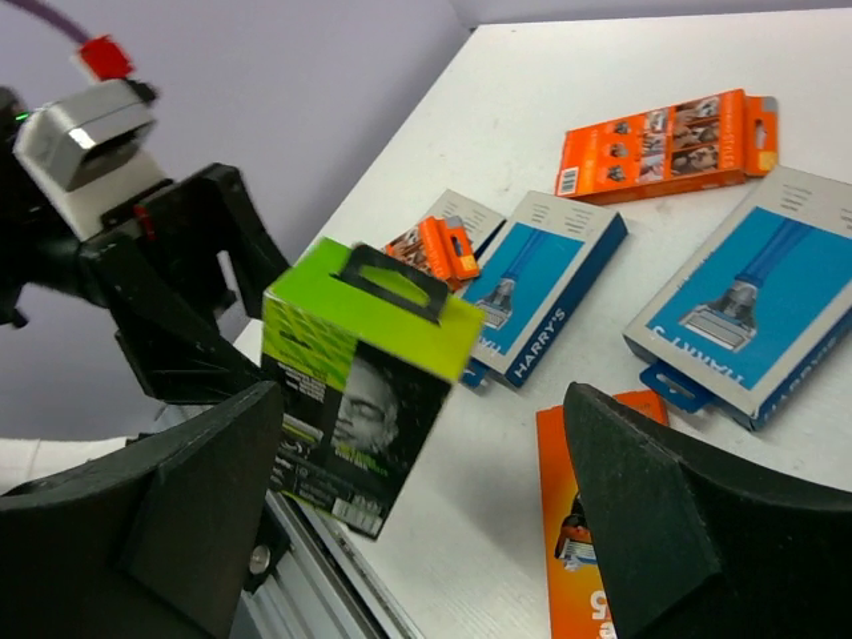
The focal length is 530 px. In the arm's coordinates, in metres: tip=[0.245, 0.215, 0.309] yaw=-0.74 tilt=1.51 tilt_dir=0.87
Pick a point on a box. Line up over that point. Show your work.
Box: at (752, 312)
Going straight down, the gripper lands at: (661, 567)
Error right in the picture ≈ 0.110 m
Error up in the picture ≈ 0.154 m
Picture right, in the arm's axes = (cos(yaw), sin(yaw)) = (cos(-0.74), sin(-0.74)) = (0.738, -0.674)
Picture up, in the arm's axes = (-sin(yaw), cos(yaw)) = (0.674, 0.738)
Move = error right · picture right + error up · picture up = 0.110 · (0.738, -0.674) + 0.154 · (0.674, 0.738) = (0.185, 0.040) m
Target = tip + move = (0.245, 0.215) + (0.185, 0.040) = (0.430, 0.255) m
Length of the move = √(0.185² + 0.040²) = 0.189 m
Lined up already (within 0.02 m)? 0.189 ≥ 0.02, so no
